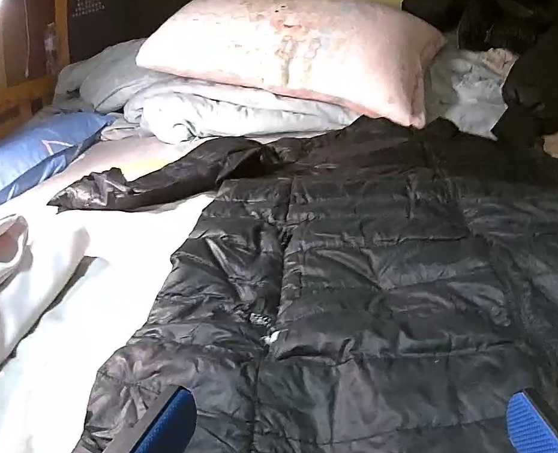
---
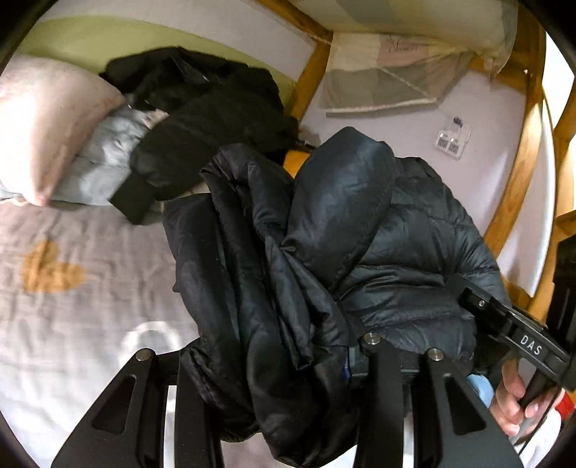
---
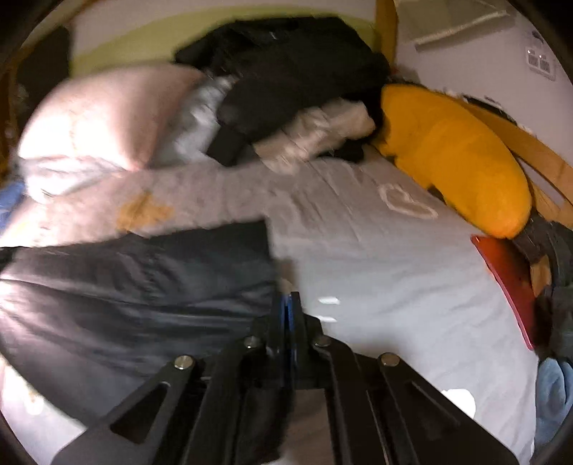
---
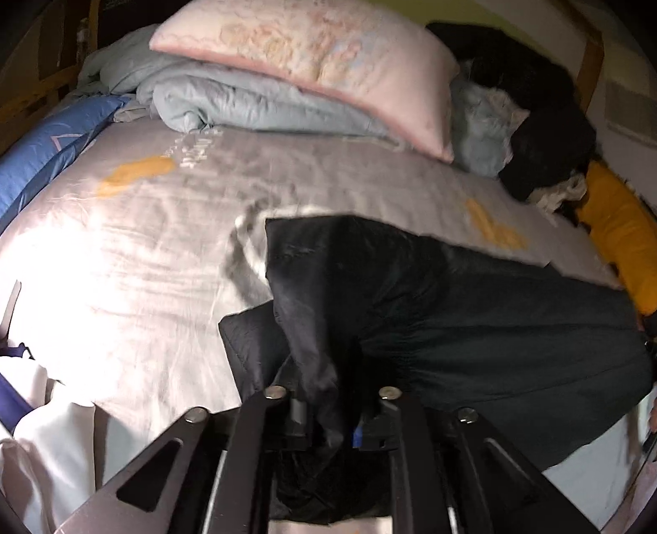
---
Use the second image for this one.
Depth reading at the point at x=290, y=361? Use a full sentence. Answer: The range from the camera to the point at x=290, y=361 is 0.075 m.
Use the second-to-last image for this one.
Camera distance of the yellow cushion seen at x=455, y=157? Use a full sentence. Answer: The scene depth at the yellow cushion seen at x=455, y=157 is 0.331 m.
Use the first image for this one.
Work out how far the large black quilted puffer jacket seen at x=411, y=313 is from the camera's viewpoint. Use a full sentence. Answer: The range from the camera to the large black quilted puffer jacket seen at x=411, y=313 is 0.224 m.
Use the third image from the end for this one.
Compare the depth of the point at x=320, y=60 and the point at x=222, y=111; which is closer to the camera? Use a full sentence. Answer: In the depth comparison of the point at x=320, y=60 and the point at x=222, y=111, the closer one is the point at x=222, y=111.
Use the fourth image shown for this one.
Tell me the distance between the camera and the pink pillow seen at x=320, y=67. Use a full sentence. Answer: The pink pillow seen at x=320, y=67 lies at roughly 0.370 m from the camera.
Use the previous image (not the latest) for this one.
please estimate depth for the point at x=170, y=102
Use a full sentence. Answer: The point at x=170, y=102 lies at roughly 0.468 m from the camera.
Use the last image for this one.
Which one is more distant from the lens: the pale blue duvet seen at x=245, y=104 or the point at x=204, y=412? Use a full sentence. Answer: Of the pale blue duvet seen at x=245, y=104 and the point at x=204, y=412, the more distant from the viewpoint is the pale blue duvet seen at x=245, y=104.
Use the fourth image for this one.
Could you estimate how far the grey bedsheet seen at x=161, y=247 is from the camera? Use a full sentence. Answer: The distance between the lens and the grey bedsheet seen at x=161, y=247 is 0.227 m.
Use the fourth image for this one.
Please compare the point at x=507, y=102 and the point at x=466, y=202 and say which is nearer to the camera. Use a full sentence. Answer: Of the point at x=466, y=202 and the point at x=507, y=102, the one nearer the lens is the point at x=466, y=202.
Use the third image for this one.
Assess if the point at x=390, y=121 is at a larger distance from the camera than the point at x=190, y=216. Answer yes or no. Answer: yes
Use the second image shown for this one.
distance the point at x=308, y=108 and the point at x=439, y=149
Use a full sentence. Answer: Measured point to point, the point at x=308, y=108 and the point at x=439, y=149 are 0.699 m apart.
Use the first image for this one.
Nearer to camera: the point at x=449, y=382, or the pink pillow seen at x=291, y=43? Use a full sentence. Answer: Of the pink pillow seen at x=291, y=43 and the point at x=449, y=382, the one nearer the lens is the point at x=449, y=382.
